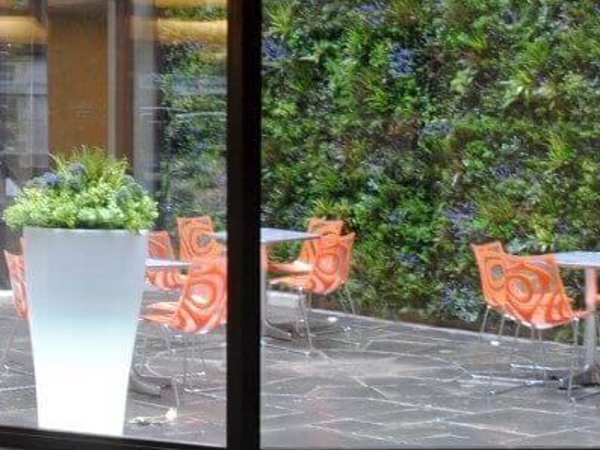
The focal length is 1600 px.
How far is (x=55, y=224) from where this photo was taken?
6.03 meters

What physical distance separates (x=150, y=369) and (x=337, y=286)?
2.54 feet

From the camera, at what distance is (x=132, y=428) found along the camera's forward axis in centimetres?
595

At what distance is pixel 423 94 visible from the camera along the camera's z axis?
19.1 ft

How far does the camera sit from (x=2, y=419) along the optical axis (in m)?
6.13

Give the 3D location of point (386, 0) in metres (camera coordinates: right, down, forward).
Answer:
(0.30, -0.80, 5.77)

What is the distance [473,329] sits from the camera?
6.01 m

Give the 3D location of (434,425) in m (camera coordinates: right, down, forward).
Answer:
(0.49, 0.73, 5.97)

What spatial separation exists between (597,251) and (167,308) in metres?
1.58

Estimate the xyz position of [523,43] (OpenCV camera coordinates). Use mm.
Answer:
(793, -652, 5851)

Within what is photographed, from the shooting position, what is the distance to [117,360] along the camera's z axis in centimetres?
600

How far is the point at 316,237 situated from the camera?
19.0 ft

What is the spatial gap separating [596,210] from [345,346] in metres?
1.03

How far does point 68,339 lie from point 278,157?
3.58 feet

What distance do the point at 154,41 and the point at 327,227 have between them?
0.92 m

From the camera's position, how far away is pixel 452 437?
5958 mm

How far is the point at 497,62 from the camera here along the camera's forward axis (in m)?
5.85

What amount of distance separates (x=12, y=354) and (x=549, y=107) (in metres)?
2.24
